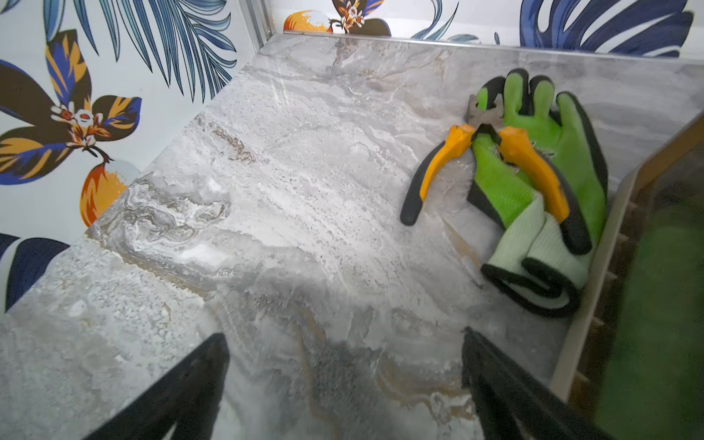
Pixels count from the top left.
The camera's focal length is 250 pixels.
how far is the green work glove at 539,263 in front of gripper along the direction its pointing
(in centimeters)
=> Close to 4.5 centimeters.
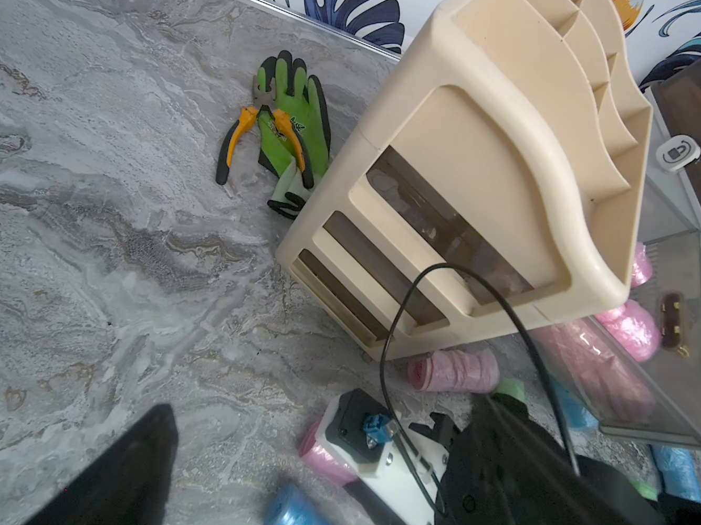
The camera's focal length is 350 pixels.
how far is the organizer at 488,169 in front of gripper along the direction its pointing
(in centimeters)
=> Close to 10.5 centimeters.
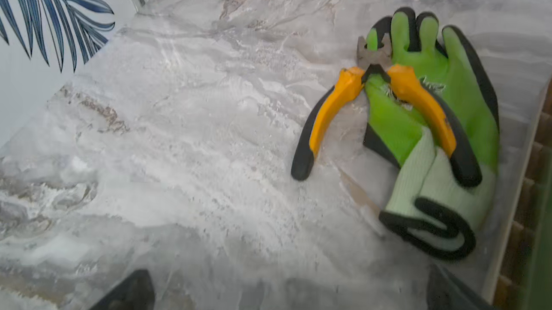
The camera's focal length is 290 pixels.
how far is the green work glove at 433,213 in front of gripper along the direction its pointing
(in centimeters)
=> Close to 4.9 centimeters.
